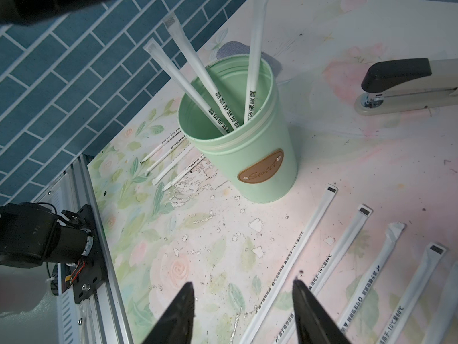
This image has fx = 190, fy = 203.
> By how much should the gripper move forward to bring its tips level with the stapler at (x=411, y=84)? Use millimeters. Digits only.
203
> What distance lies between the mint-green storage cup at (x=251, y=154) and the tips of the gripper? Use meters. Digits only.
0.132
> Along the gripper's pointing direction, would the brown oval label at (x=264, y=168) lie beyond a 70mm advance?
yes
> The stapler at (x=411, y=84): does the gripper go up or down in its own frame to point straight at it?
up
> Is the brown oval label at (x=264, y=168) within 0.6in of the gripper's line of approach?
no
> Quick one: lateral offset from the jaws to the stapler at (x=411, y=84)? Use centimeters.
21.4 to the right
